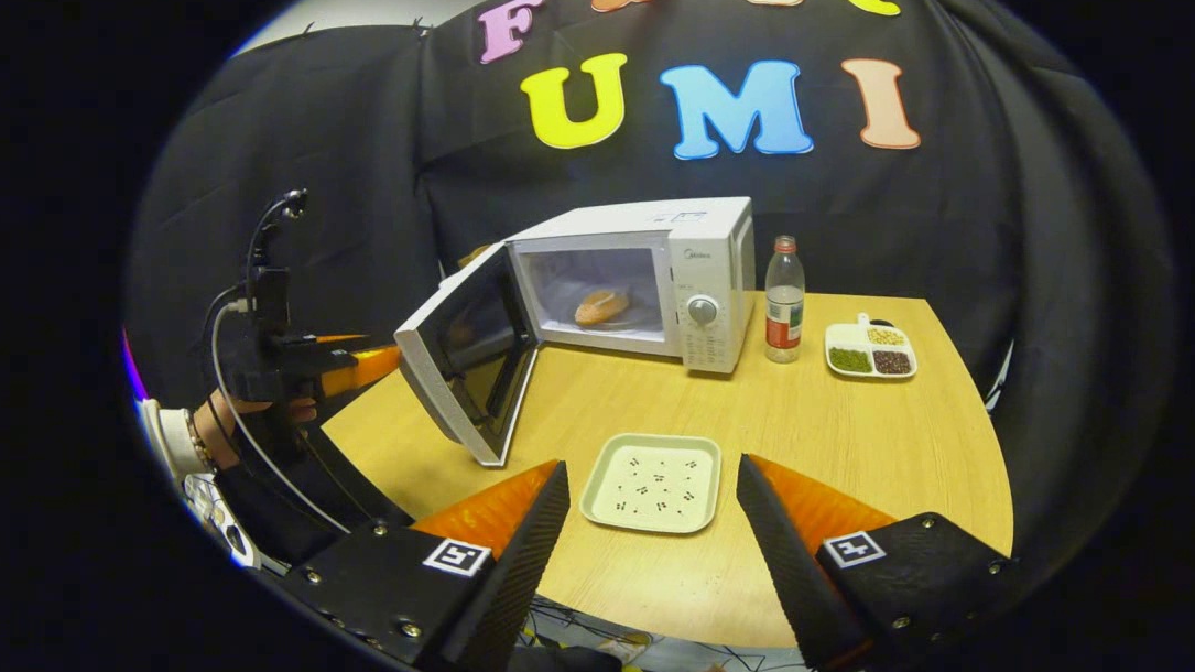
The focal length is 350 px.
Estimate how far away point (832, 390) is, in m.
0.46
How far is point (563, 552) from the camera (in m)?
0.30
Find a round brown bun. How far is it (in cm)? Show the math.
Location: (601, 305)
Edges: (575, 313), (627, 300)
Size in the image = sqrt((627 - 575)^2 + (313 - 300)^2) = 54 px
Physical size ≈ 10.6 cm
Distance = focal length * physical size / size in the image = 350 * 10.6 / 54 = 68.7 cm
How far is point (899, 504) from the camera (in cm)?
25.8
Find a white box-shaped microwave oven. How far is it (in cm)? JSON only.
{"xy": [644, 278], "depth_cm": 65.1}
